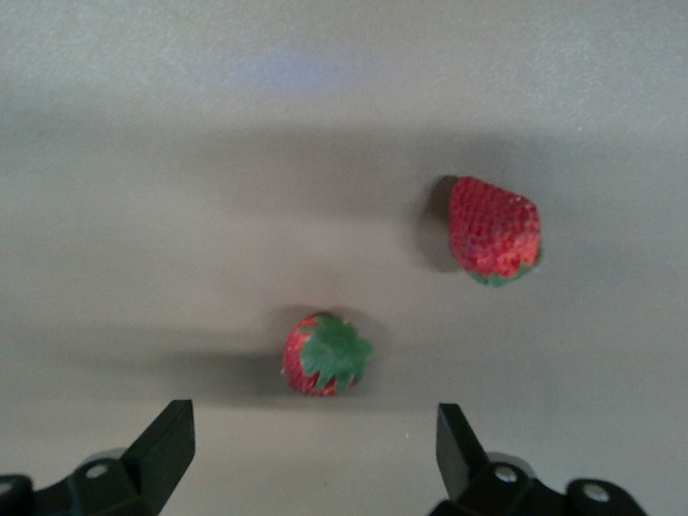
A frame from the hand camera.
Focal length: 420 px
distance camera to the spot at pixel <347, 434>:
7.5 inches
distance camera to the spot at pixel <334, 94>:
5.5 inches
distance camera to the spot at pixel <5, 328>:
6.3 inches
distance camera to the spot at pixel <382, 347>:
6.9 inches
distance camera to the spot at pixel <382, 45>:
5.3 inches
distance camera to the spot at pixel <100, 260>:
6.0 inches
